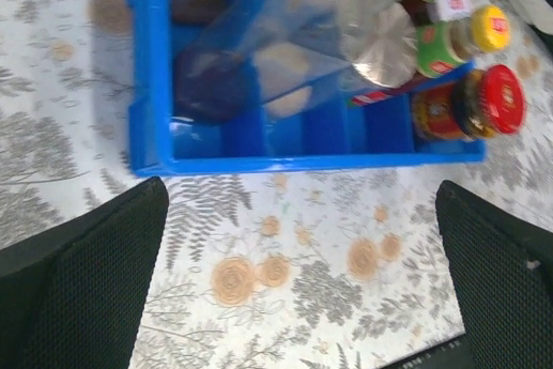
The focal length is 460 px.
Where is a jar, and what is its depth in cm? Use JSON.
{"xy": [472, 108], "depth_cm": 41.1}
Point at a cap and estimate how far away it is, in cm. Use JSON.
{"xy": [491, 31], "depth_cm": 31.4}
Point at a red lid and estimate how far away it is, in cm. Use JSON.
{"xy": [501, 87], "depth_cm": 41.2}
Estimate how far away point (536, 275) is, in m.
0.084
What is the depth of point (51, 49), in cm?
33.1
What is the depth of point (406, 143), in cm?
45.0
